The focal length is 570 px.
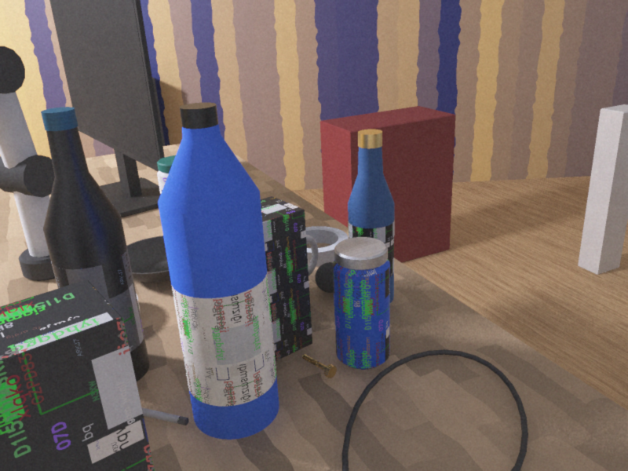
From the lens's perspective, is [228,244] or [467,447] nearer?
[228,244]

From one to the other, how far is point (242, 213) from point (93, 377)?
188 mm

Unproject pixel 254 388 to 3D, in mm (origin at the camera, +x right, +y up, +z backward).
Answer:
(-56, -144, -538)

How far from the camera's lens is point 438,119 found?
96.49 inches

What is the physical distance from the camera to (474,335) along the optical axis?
693 millimetres

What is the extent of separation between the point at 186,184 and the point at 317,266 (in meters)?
0.448

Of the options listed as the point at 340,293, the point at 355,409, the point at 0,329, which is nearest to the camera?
the point at 0,329

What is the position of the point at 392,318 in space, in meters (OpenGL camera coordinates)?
(0.102, -0.107, -0.739)

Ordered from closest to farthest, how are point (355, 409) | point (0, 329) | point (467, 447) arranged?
point (0, 329) < point (467, 447) < point (355, 409)

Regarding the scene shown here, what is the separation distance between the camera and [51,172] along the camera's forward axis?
33.93 inches

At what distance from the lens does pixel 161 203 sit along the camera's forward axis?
0.481 m

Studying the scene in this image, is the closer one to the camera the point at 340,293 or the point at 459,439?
the point at 459,439

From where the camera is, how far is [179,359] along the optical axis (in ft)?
2.222

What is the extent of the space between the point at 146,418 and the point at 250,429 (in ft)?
0.379

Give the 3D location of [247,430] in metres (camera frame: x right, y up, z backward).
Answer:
(-0.064, -0.188, -0.551)

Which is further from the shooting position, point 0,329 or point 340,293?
point 340,293

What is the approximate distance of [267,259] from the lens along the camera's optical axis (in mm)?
613

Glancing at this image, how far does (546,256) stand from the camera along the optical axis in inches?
103.18

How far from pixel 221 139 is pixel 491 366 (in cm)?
38.2

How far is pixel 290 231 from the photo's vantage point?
2.041 feet

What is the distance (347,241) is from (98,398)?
0.343m

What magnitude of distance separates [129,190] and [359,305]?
0.770m

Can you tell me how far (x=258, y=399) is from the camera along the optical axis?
0.546 meters
